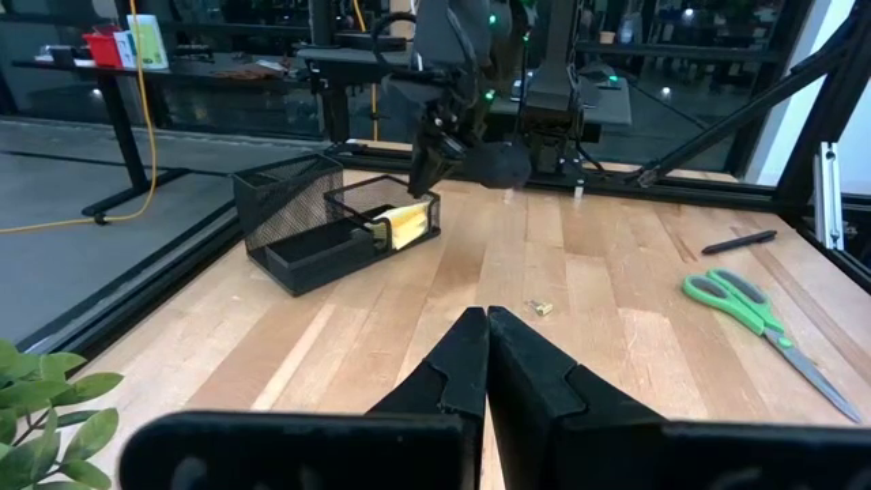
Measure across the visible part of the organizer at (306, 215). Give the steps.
True span: about 13.7 cm
Edge pixels: (325, 155), (355, 270)
Apparent span = sqrt((355 - 325)^2 + (270 - 155)^2) = 119 px
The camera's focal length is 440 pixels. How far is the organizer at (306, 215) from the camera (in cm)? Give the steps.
Distance = focal length * true span / apparent span = 440 * 13.7 / 119 = 50.7 cm
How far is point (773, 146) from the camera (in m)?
2.81
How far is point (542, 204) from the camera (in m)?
0.66
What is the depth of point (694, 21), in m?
3.17
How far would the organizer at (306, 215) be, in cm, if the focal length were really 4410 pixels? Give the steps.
Distance = focal length * true span / apparent span = 4410 * 13.7 / 119 = 507.7 cm
